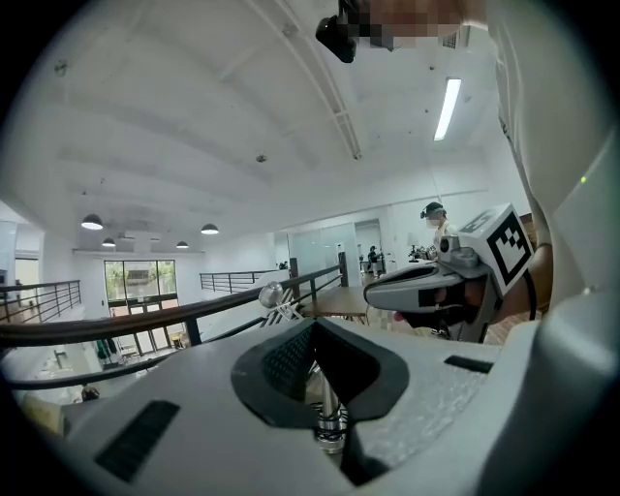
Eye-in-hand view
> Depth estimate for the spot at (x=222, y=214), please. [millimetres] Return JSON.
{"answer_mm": 5369}
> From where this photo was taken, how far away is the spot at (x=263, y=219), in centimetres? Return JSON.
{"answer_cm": 446.9}
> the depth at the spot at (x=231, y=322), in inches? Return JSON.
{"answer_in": 83.1}
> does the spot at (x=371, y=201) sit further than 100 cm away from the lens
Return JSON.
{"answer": true}
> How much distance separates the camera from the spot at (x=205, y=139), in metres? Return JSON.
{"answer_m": 2.241}
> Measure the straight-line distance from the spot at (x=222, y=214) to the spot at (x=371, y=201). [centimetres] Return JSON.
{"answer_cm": 548.2}
